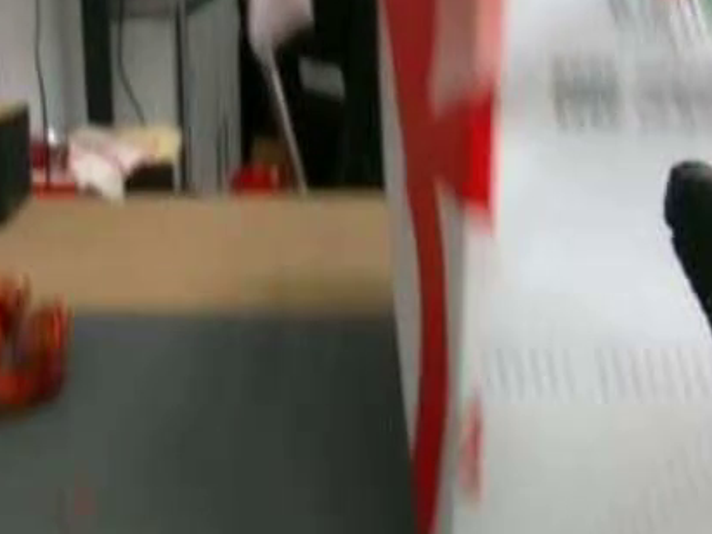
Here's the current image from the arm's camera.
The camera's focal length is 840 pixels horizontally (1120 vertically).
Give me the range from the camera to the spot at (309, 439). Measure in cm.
43.8 cm.

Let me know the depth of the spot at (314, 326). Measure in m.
0.551 m.

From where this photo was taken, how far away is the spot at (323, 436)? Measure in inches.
17.4 in.

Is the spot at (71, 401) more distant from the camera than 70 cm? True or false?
False.

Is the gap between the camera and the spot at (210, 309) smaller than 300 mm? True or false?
False.

